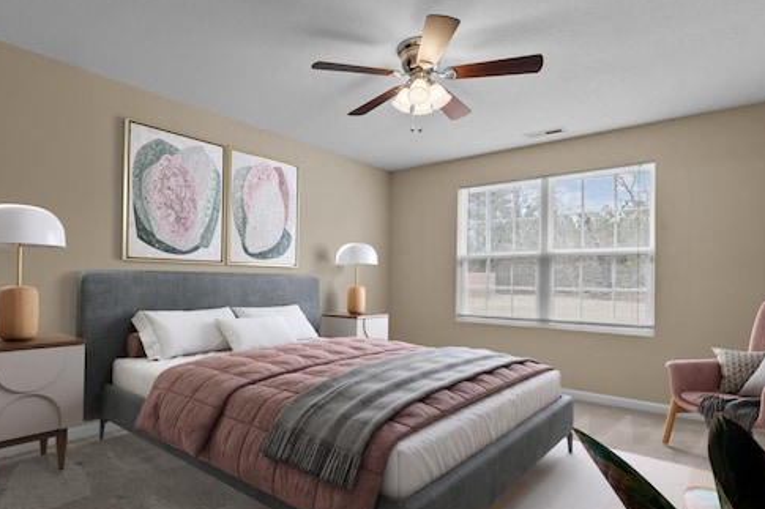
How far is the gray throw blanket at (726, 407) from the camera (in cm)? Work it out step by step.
Opposite edges: (698, 407), (759, 414)
Real size ≈ 35.9 cm
Size in pixels = √((759 − 698)² + (414 − 407)²) = 61 px
Focal length ≈ 470 px
Distance from the camera = focal length × real size ÷ size in pixels = 470 × 35.9 ÷ 61 = 276.6 cm
